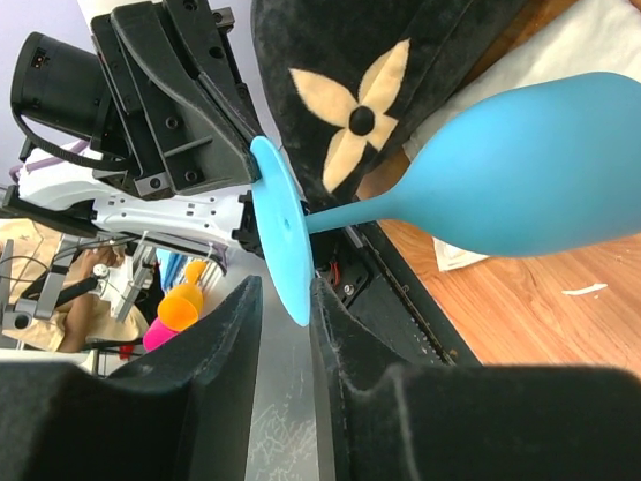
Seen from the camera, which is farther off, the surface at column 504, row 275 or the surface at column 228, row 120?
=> The surface at column 504, row 275.
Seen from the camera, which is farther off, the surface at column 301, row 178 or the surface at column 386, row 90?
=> The surface at column 301, row 178.
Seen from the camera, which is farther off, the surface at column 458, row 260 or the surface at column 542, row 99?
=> The surface at column 458, row 260.
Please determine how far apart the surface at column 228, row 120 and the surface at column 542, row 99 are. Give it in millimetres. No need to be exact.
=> 135 mm.
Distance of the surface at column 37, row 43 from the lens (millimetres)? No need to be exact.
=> 272 mm.
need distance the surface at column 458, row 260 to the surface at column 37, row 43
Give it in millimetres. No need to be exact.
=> 392 mm.
